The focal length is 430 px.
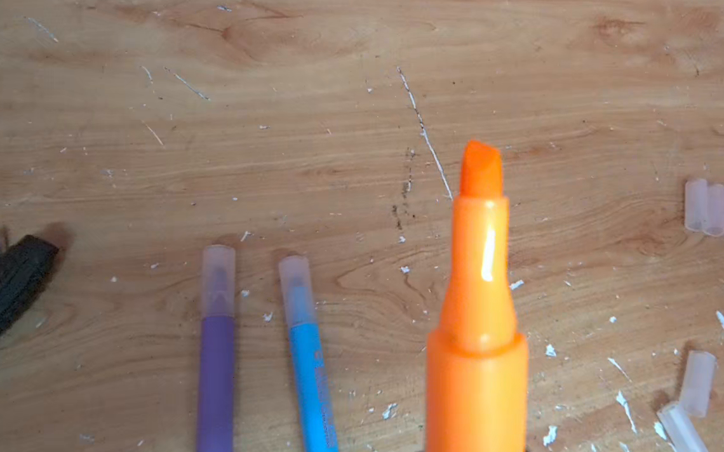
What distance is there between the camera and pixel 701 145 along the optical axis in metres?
0.306

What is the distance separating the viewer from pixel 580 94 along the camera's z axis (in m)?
0.320

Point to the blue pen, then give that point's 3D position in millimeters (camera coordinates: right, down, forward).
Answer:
(315, 399), at (-20, 81, 224)

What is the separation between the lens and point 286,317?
25.3cm

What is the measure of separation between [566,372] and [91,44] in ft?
1.159

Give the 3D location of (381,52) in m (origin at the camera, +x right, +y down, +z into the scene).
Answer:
(0.018, -0.121, 0.326)

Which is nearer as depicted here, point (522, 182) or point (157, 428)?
point (157, 428)

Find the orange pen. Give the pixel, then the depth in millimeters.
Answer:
(474, 393), 55 millimeters

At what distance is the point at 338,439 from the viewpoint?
0.229m

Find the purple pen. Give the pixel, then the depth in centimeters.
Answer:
[216,393], 22.7 centimeters

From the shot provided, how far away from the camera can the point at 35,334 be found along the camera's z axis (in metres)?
0.248

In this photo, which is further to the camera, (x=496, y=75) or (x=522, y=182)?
(x=496, y=75)

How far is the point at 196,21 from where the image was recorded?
328 millimetres

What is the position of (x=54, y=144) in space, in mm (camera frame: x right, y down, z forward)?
(-166, -42, 288)

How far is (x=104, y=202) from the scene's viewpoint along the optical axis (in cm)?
27.5

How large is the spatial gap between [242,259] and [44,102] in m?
0.146

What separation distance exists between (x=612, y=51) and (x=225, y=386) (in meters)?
0.375

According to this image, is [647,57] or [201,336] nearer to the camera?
[201,336]

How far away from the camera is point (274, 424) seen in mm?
232

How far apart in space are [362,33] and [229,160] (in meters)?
0.134
